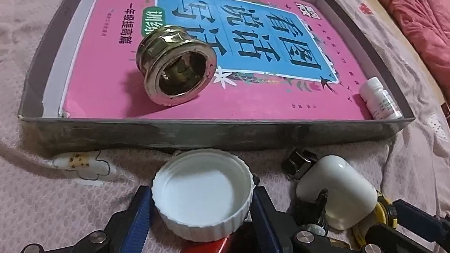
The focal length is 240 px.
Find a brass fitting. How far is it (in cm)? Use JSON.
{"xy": [177, 69], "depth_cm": 13.2}
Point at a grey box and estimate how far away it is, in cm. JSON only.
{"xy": [208, 132], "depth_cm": 11.5}
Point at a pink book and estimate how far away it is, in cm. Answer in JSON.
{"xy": [271, 97], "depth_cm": 16.4}
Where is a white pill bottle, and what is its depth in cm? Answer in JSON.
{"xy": [380, 99], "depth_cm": 16.8}
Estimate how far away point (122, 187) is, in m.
0.117
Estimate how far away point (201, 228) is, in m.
0.101
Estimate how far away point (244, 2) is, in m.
0.231
